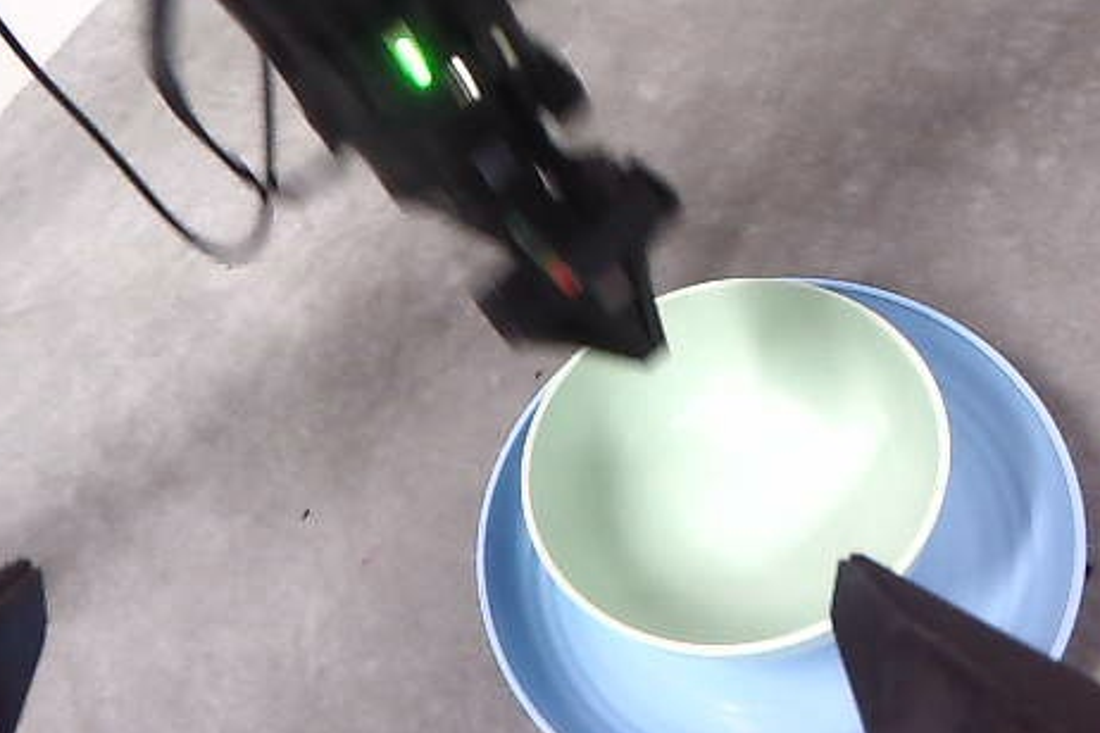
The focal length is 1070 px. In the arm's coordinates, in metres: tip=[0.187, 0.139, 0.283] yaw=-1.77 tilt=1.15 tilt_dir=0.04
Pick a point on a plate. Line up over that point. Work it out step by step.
Plate: at (1029, 555)
Where the gripper would land: below the picture
Gap right in the picture ≈ 0.080 m
Gap up in the picture ≈ 0.112 m
Picture right, in the arm's axes = (cos(yaw), sin(yaw)) = (cos(-1.77), sin(-1.77)) = (-0.198, -0.980)
Picture up, in the arm's axes = (-sin(yaw), cos(yaw)) = (0.980, -0.198)
Move = gap right * picture right + gap up * picture up = 0.080 * (-0.198, -0.980) + 0.112 * (0.980, -0.198) = (0.094, -0.101) m
Goal = tip + move = (0.187, 0.139) + (0.094, -0.101) = (0.281, 0.038) m
Distance to move = sqrt(0.094^2 + (-0.101)^2) = 0.138 m
Lined up to begin with (within 0.02 m)? 0.138 >= 0.02, so no
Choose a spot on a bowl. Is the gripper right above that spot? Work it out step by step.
Bowl: at (734, 462)
Where the gripper would land: below the picture
Gap right in the picture ≈ -0.001 m
Gap up in the picture ≈ 0.169 m
Picture right, in the arm's axes = (cos(yaw), sin(yaw)) = (cos(-1.77), sin(-1.77)) = (-0.198, -0.980)
Picture up, in the arm's axes = (-sin(yaw), cos(yaw)) = (0.980, -0.198)
Move = gap right * picture right + gap up * picture up = -0.001 * (-0.198, -0.980) + 0.169 * (0.980, -0.198) = (0.166, -0.032) m
Goal = tip + move = (0.187, 0.139) + (0.166, -0.032) = (0.353, 0.107) m
Distance to move = sqrt(0.166^2 + (-0.032)^2) = 0.169 m
Lined up (within 0.02 m)? 0.169 >= 0.02, so no
